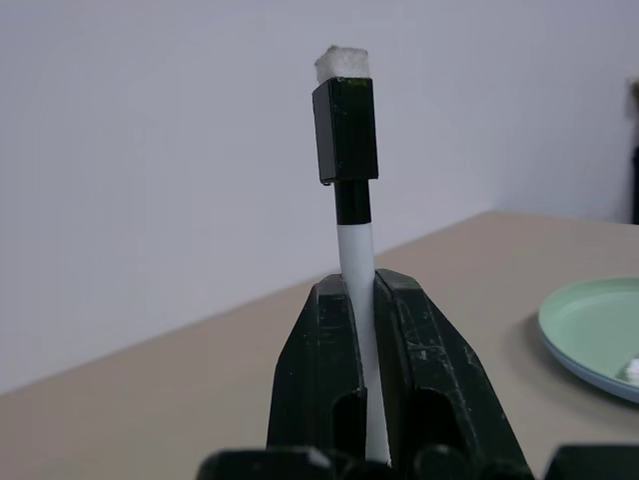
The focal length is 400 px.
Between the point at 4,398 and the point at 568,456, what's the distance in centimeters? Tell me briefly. Best guess: 60.7 cm.
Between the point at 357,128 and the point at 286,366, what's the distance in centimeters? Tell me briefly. Best guess: 5.2 cm.
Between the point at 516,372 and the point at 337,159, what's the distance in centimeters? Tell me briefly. Best guess: 35.9 cm.
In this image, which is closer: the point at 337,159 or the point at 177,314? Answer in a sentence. The point at 337,159 is closer.
